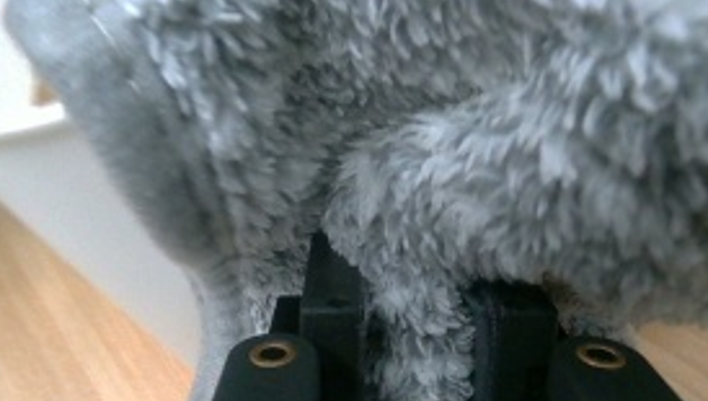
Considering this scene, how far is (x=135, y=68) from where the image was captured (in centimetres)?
7.7

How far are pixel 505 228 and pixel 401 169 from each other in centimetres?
1.7

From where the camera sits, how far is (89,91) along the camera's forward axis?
76 mm

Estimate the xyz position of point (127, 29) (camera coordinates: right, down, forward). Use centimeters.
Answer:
(-3.0, -2.3, 7.6)

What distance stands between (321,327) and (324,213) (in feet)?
0.069

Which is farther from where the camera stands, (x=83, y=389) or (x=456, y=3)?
(x=83, y=389)

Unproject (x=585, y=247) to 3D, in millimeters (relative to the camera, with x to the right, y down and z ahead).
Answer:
(31, 6, 74)

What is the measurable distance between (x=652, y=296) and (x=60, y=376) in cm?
22.1

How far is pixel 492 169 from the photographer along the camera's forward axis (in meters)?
0.076

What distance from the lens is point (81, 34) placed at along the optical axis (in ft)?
0.249

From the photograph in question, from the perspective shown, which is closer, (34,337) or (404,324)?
(404,324)

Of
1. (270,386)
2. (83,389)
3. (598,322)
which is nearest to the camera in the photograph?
(270,386)

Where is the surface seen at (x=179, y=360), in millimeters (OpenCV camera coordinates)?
(-69, 63, 216)

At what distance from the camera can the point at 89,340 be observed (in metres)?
0.228

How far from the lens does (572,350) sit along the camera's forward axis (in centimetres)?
7.3

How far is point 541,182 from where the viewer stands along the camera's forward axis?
0.073 metres

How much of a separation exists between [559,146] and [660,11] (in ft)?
0.059

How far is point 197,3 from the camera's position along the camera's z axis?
0.076 m

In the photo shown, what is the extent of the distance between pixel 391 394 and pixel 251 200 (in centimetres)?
3.7

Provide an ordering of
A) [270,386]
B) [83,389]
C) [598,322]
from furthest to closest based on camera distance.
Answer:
[83,389] → [598,322] → [270,386]

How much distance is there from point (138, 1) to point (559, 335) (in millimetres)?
76

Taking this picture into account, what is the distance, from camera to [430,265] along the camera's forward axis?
0.083m
